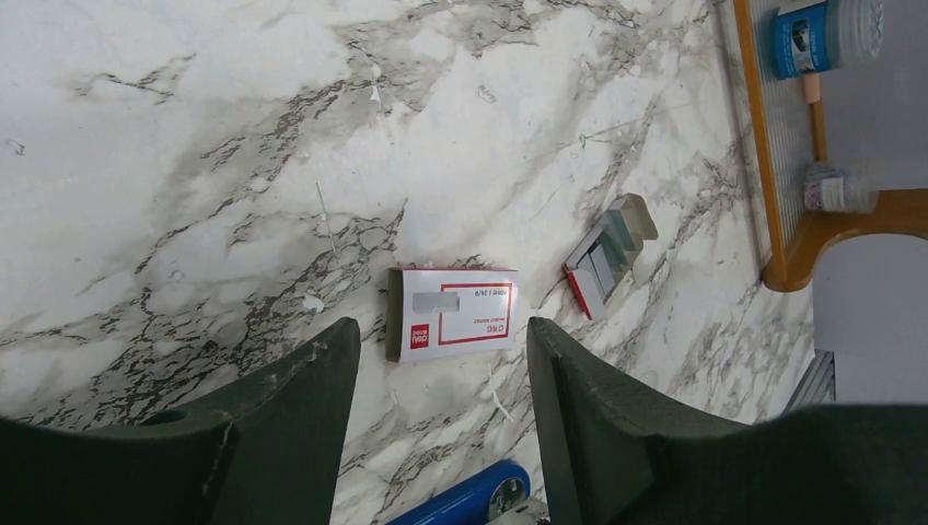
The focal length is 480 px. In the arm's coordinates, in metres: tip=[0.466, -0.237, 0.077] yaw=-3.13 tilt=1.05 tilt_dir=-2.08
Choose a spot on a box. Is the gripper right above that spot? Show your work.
Box: pixel (452, 305)
Where the gripper would land: (358, 312)
Offset right in the image ~ 0.040 m
Offset up in the image ~ 0.001 m
Image right, in the arm's axes = (cos(yaw), sin(yaw)) = (cos(-3.13), sin(-3.13)) = (-1.000, -0.012)
Image up, in the arm's axes = (-sin(yaw), cos(yaw)) = (0.012, -1.000)
Move = offset right * image right + offset up * image up = 0.040 * (-1.000, -0.012) + 0.001 * (0.012, -1.000) = (-0.040, -0.001) m
Goal = tip + move = (0.466, -0.237) + (-0.040, -0.001) = (0.426, -0.238) m
Distance to move = sqrt((-0.040)**2 + (-0.001)**2) = 0.040 m
Lined up (within 0.02 m)? 0.040 >= 0.02, so no
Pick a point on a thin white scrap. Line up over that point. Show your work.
Thin white scrap: pixel (500, 407)
Where the gripper would land: (358, 312)
Offset right in the image ~ 0.084 m
Offset up in the image ~ -0.057 m
Image right, in the arm's axes = (cos(yaw), sin(yaw)) = (cos(-3.13), sin(-3.13)) = (-1.000, -0.012)
Image up, in the arm's axes = (-sin(yaw), cos(yaw)) = (0.012, -1.000)
Move = offset right * image right + offset up * image up = 0.084 * (-1.000, -0.012) + (-0.057) * (0.012, -1.000) = (-0.085, 0.056) m
Goal = tip + move = (0.466, -0.237) + (-0.085, 0.056) = (0.381, -0.181) m
Distance to move = sqrt((-0.085)**2 + 0.056**2) = 0.102 m
Already lined up (within 0.02 m)? 0.102 >= 0.02, so no
